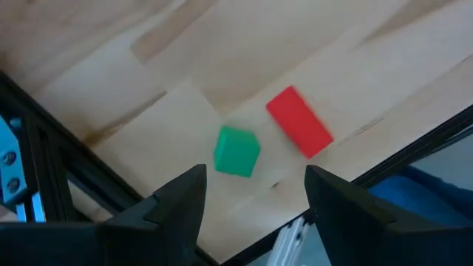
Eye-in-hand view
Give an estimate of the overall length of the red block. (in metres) 0.060 m
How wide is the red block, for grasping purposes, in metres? 0.029 m
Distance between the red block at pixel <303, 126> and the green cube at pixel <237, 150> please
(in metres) 0.061 m
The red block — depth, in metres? 0.206 m
